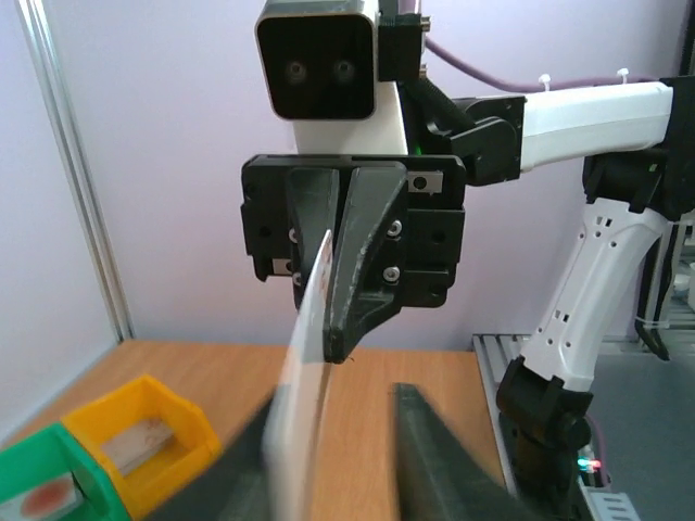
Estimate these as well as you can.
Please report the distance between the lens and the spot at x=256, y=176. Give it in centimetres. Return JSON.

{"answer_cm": 17.8}

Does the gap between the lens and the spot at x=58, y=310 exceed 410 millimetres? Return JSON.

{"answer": true}

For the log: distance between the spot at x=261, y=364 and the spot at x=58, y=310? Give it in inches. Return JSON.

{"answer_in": 14.7}

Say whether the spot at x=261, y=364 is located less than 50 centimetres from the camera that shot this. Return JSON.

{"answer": false}

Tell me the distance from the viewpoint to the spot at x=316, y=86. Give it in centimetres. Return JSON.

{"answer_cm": 16.4}

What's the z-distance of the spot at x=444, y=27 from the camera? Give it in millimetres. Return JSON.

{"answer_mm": 605}

